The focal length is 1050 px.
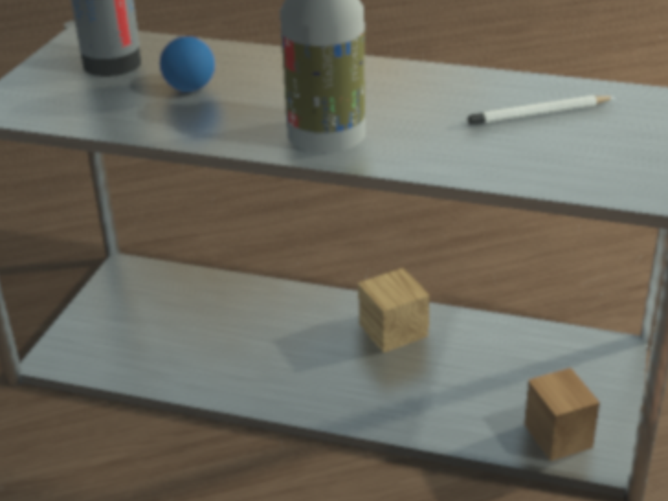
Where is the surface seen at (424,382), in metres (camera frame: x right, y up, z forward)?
(0.075, -0.109, 0.864)

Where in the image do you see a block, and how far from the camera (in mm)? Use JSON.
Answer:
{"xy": [560, 413], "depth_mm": 763}

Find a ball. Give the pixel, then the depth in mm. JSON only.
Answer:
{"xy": [186, 63], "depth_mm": 758}

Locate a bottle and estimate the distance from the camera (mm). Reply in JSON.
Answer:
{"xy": [101, 4], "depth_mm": 778}

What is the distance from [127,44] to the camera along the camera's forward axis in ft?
2.64

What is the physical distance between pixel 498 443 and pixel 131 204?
0.51m

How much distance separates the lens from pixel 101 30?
0.79m

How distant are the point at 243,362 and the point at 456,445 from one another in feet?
0.65

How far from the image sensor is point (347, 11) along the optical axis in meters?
0.66

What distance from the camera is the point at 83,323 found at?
3.093 ft

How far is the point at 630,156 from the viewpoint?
0.69 metres

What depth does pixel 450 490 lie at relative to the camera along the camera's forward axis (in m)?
0.78

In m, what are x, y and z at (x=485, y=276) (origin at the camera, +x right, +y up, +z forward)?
(0.145, -0.024, 1.000)

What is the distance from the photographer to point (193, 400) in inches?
33.69

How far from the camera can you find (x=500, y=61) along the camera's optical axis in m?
1.40
